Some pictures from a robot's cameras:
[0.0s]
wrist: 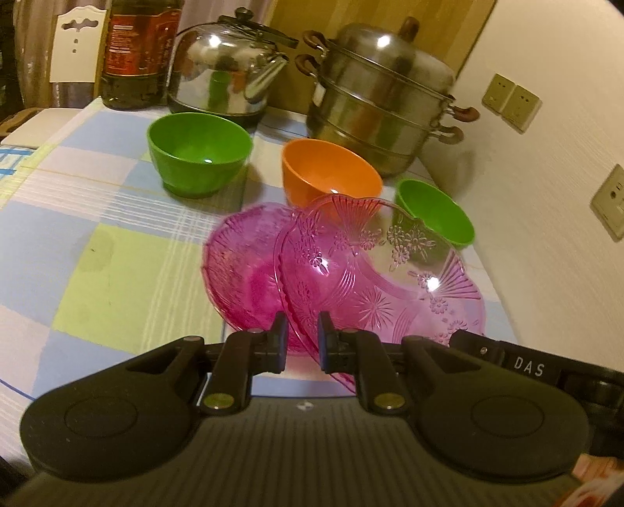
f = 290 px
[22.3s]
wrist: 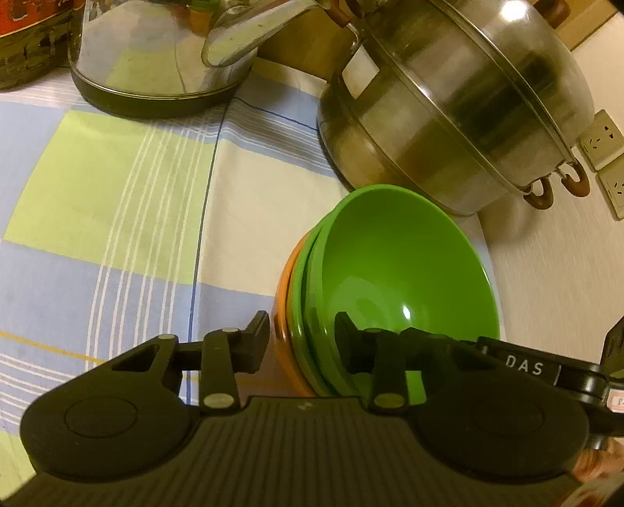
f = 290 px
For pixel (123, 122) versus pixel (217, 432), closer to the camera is pixel (217, 432).
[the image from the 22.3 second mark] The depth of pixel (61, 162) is one hundred eighty-two millimetres.
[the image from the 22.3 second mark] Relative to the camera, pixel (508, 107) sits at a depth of one hundred sixty-eight millimetres.
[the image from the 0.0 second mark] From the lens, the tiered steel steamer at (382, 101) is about four hundred forty-eight millimetres away.
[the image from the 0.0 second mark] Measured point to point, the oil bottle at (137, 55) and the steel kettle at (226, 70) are one hundred eighty-nine millimetres apart.
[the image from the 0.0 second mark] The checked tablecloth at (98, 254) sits two hundred sixty-four millimetres from the camera.
